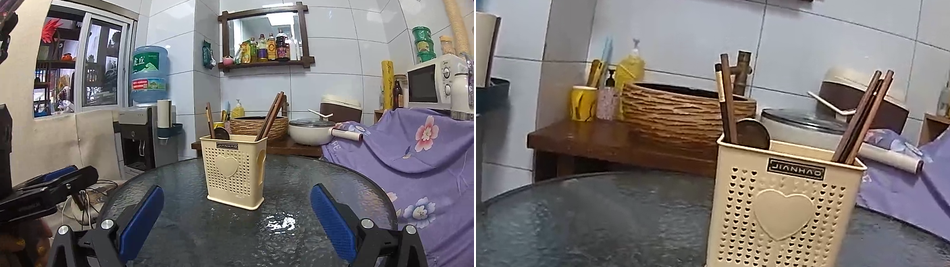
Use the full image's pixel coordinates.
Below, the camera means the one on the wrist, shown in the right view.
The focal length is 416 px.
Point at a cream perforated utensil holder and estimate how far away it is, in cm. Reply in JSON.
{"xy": [780, 223], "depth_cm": 38.8}
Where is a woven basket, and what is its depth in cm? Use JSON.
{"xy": [682, 107], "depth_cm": 100.4}
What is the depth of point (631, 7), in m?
1.349
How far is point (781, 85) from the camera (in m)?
1.443
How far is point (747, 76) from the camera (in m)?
1.430
